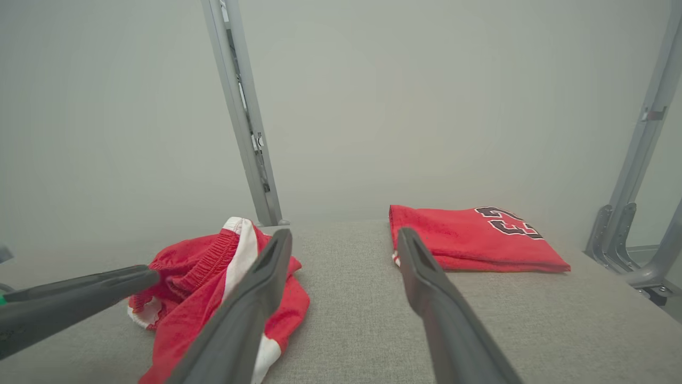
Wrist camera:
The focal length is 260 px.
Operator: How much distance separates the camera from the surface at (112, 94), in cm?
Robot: 64.9 cm
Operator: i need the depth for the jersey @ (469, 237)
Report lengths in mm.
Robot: 341 mm
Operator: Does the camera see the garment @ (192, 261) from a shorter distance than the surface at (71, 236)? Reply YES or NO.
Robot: YES
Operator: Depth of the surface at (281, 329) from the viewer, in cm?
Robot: 23.8 cm
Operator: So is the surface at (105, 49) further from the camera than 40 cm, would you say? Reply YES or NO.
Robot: YES
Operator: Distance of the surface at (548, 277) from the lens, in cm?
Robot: 30.0 cm
